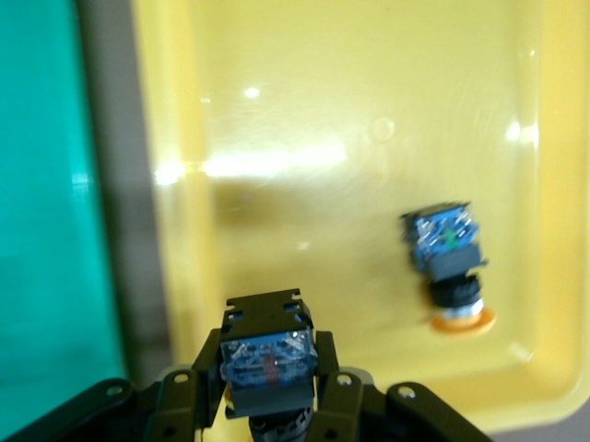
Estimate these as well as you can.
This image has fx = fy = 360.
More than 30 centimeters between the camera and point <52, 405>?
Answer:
No.
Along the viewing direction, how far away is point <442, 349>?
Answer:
Roughly 24.8 centimeters.
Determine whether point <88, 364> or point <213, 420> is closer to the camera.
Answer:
Point <213, 420>.
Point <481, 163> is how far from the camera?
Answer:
Roughly 23.5 centimeters.
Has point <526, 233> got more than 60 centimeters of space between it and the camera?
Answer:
No.
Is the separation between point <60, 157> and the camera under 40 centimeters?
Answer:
Yes.
